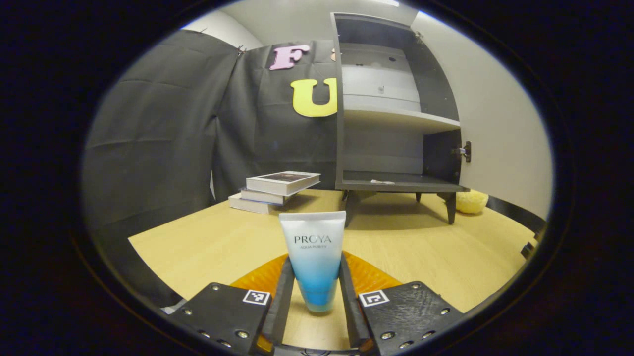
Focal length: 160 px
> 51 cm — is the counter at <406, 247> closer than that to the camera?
Yes.
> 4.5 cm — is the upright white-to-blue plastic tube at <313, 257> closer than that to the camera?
No.
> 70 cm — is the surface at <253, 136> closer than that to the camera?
No.
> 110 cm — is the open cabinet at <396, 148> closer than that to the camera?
Yes.
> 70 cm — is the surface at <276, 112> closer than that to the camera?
No.
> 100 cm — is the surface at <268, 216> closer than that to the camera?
Yes.
